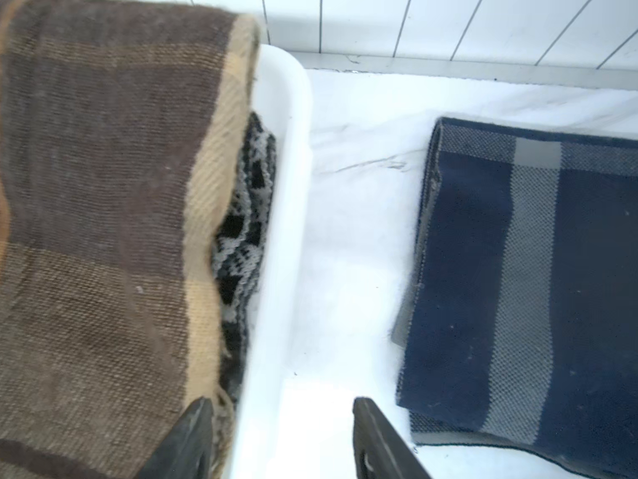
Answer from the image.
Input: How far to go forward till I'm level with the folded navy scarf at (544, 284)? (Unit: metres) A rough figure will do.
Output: The folded navy scarf at (544, 284) is 0.11 metres ahead.
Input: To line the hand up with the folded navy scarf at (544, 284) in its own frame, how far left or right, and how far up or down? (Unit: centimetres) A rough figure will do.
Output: The alignment correction needed for the folded navy scarf at (544, 284) in the end effector's frame is 18 centimetres right and 2 centimetres down.
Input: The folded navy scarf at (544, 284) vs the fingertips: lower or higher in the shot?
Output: The folded navy scarf at (544, 284) is higher in the shot.
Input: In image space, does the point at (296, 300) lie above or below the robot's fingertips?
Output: In the picture, the point at (296, 300) is above the robot's fingertips.
